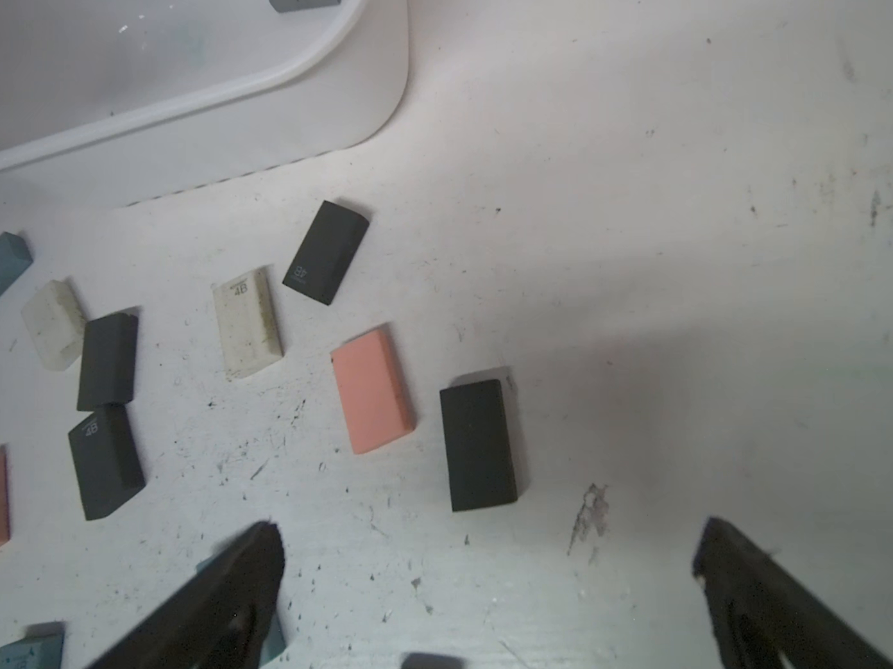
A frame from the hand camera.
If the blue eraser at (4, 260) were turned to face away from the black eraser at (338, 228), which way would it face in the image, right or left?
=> left
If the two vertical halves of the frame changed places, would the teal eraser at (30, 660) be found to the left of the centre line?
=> no
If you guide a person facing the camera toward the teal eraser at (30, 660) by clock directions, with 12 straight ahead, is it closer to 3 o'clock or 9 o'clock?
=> 3 o'clock
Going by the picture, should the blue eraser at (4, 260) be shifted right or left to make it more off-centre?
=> left
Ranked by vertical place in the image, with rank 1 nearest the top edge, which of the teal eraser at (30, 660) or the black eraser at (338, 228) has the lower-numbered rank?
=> the black eraser
